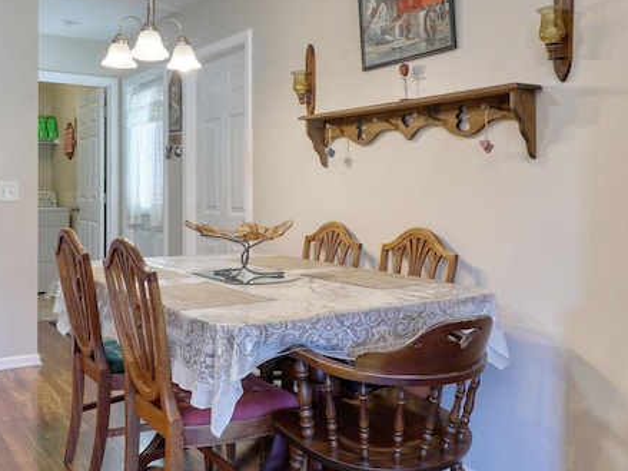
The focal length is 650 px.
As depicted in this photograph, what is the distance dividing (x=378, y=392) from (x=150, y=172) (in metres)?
3.57

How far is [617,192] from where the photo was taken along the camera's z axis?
207 centimetres

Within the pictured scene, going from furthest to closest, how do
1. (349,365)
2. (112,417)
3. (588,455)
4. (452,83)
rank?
(112,417) → (452,83) → (588,455) → (349,365)

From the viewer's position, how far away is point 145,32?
2593 mm

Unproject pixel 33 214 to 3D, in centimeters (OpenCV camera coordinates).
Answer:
(-175, -14, 396)

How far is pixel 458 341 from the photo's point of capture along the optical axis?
1.64 meters

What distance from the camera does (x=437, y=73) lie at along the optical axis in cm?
269

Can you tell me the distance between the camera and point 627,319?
204 cm

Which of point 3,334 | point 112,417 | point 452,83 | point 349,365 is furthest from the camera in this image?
point 3,334

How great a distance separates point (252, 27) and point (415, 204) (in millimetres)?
1760

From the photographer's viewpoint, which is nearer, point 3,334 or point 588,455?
point 588,455

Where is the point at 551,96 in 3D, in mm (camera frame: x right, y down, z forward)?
(785, -460, 2238)

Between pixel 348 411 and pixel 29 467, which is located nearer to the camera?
pixel 348 411

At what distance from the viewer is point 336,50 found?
128 inches

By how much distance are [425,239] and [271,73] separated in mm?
1588

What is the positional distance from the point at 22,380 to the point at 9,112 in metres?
1.62

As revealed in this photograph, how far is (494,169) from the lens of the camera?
8.04ft

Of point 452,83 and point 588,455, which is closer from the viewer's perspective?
point 588,455

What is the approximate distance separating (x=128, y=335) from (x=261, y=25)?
2.40m

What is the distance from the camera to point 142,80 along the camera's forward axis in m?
5.30

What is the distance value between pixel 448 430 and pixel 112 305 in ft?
3.55

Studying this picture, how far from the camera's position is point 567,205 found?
2203mm

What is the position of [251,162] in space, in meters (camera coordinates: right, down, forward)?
(-0.38, -0.44, 3.94)
